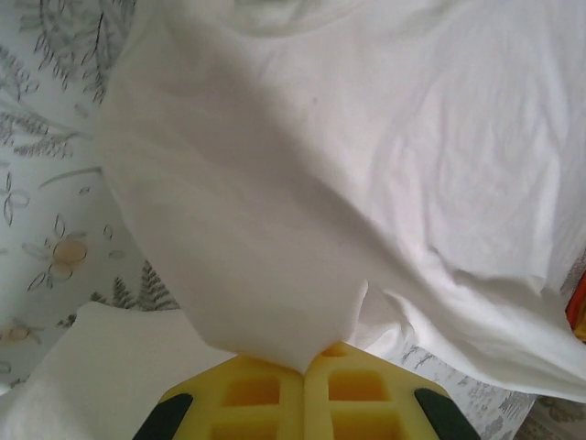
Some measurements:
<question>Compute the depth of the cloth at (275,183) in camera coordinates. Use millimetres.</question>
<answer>209mm</answer>
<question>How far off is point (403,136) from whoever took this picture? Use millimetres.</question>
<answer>248mm</answer>
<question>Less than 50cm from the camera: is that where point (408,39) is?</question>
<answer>yes</answer>
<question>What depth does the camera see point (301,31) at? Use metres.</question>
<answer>0.184m</answer>
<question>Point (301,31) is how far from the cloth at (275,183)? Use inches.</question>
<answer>3.2in</answer>
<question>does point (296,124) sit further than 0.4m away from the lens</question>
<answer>no</answer>
